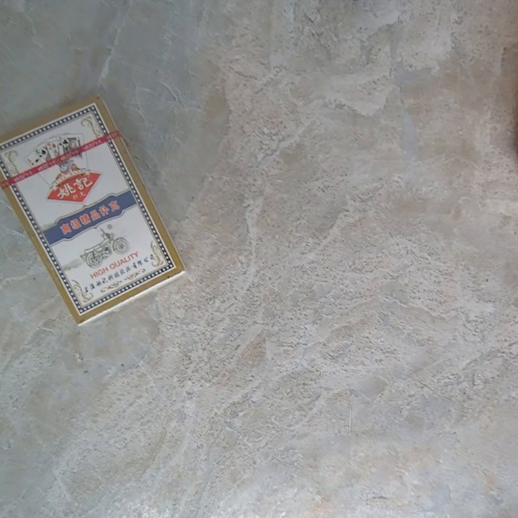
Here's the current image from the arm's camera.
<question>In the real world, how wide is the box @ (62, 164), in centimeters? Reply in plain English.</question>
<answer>The real-world width of the box @ (62, 164) is close to 5.6cm.</answer>
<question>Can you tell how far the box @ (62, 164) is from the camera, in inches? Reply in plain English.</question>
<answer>The box @ (62, 164) has a depth from the camera of 7.9in.</answer>
